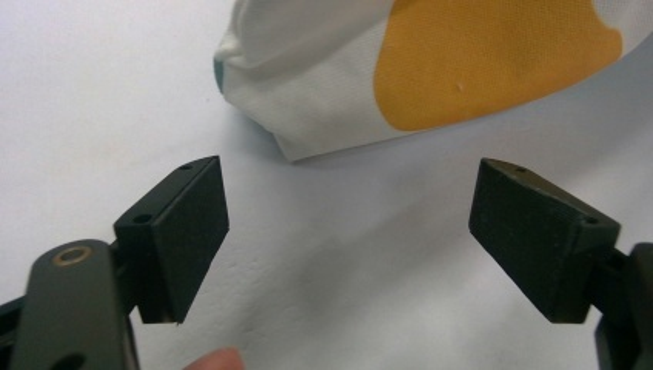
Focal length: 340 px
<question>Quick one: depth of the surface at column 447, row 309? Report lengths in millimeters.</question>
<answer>134</answer>
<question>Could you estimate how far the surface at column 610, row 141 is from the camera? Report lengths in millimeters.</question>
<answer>181</answer>
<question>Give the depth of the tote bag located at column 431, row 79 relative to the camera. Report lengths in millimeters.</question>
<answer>132</answer>
